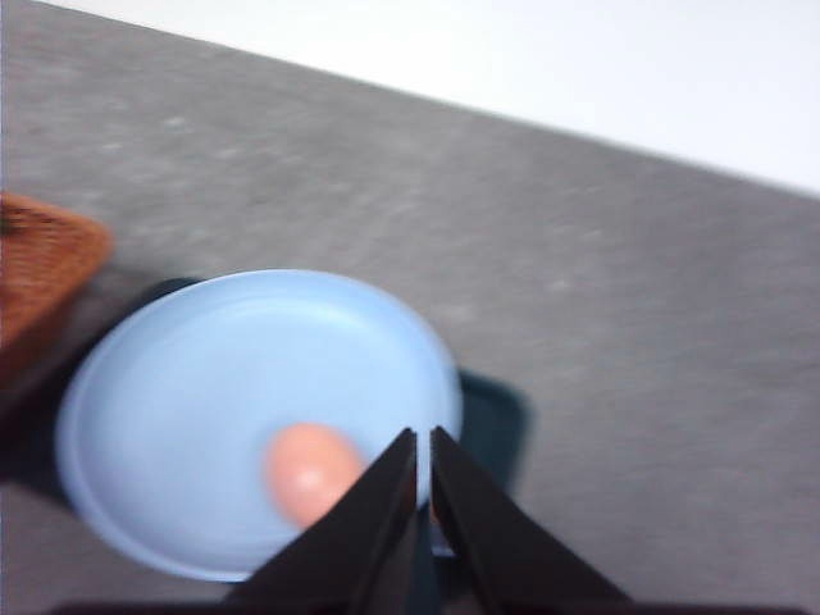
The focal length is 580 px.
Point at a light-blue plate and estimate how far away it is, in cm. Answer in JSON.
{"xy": [172, 410], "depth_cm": 32.4}
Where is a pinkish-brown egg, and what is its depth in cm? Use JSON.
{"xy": [314, 464], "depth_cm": 27.3}
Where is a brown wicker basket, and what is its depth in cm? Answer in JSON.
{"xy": [55, 249], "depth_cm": 36.4}
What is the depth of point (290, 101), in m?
0.66
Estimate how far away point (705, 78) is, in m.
0.60
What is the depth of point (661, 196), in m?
0.59
